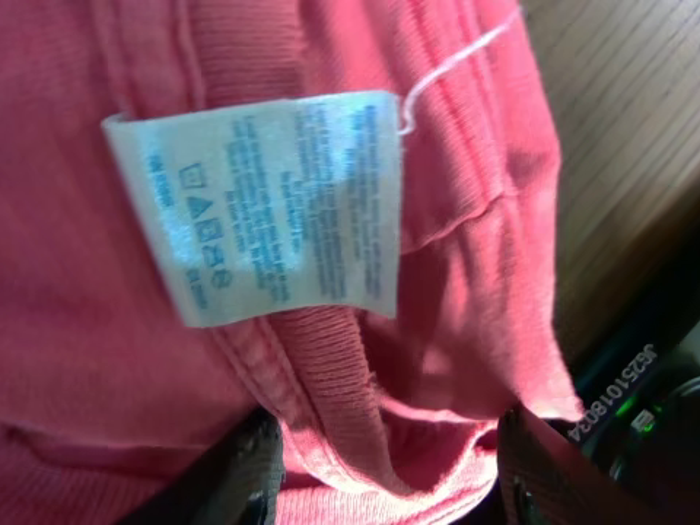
To get the cloth at x=82, y=394 more centred, should the arm rotate the camera a bit right?
No
If I push the cloth at x=82, y=394 from its left side, will it move toward the centre or away from the centre of the photo?
Toward the centre
